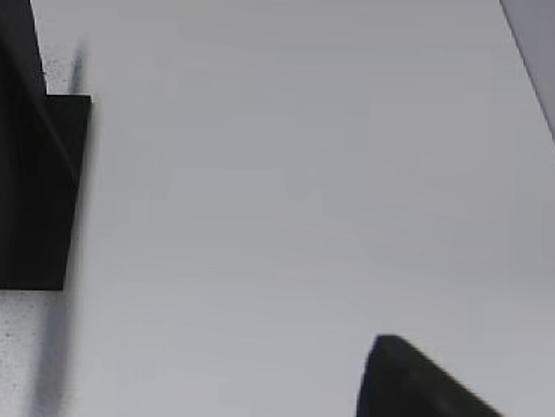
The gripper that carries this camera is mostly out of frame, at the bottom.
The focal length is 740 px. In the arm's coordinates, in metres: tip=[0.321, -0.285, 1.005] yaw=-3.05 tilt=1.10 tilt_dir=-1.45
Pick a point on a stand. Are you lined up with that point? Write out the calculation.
Stand: at (12, 139)
Spot straight below the gripper: below the picture
Offset right in the picture ~ -0.093 m
Offset up in the picture ~ 0.246 m
Picture right, in the arm's axes = (cos(yaw), sin(yaw)) = (cos(-3.05), sin(-3.05)) = (-0.996, -0.091)
Picture up, in the arm's axes = (-sin(yaw), cos(yaw)) = (0.091, -0.996)
Move = offset right * picture right + offset up * picture up = -0.093 * (-0.996, -0.091) + 0.246 * (0.091, -0.996) = (0.115, -0.237) m
Goal = tip + move = (0.321, -0.285) + (0.115, -0.237) = (0.436, -0.522) m
Length of the move = sqrt(0.115**2 + (-0.237)**2) = 0.263 m
Lined up (within 0.02 m)? 0.263 >= 0.02, so no
